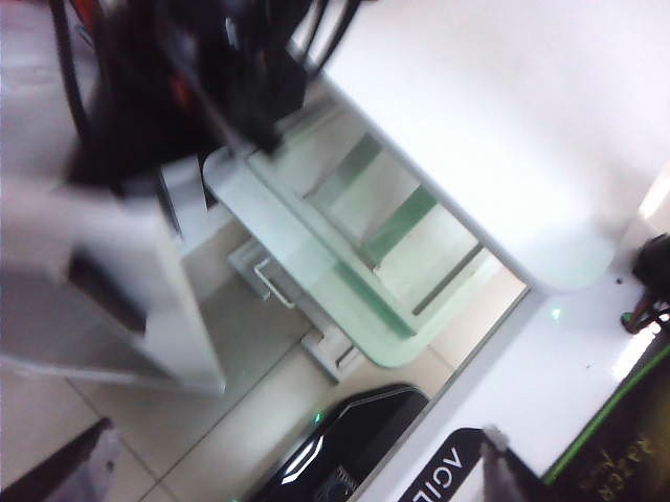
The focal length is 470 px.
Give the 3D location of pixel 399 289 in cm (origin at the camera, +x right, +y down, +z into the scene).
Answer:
(8.8, 5.9, 75.5)

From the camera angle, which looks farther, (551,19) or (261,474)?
(261,474)

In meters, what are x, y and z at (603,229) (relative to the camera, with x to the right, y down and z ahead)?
(0.213, -0.019, 0.392)

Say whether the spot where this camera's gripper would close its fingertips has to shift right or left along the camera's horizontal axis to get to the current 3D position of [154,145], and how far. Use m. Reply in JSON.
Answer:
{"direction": "left", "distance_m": 0.075}

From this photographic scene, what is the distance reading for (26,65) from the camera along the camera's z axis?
0.641m

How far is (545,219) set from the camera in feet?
1.261

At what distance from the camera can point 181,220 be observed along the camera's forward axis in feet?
3.161

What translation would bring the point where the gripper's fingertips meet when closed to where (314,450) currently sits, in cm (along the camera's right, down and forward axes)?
(-4.8, 35.1, 84.1)

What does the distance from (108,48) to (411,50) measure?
11.49 inches

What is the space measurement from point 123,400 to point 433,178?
892mm

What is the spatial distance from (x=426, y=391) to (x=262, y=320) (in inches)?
16.46

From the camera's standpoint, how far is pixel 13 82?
638 mm

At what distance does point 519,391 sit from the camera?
361mm

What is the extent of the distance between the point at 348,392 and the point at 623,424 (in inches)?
30.44

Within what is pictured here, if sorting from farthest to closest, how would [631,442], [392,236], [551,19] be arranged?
[392,236] > [551,19] > [631,442]

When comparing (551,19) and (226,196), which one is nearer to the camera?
(551,19)

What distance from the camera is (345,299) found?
0.740m

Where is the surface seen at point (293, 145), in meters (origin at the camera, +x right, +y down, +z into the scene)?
(-0.086, -0.182, 0.812)

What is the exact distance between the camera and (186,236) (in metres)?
1.051

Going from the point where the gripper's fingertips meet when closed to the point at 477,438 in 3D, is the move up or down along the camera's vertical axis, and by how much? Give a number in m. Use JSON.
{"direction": "down", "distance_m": 0.096}

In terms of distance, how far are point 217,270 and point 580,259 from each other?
89.3 cm

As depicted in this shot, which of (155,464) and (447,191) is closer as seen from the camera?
(447,191)

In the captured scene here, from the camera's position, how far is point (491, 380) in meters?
0.361

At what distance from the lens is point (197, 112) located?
0.185 meters

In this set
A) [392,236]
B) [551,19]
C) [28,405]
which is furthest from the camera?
[28,405]

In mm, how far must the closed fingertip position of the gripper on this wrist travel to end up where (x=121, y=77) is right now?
162

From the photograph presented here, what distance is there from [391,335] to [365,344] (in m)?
0.042
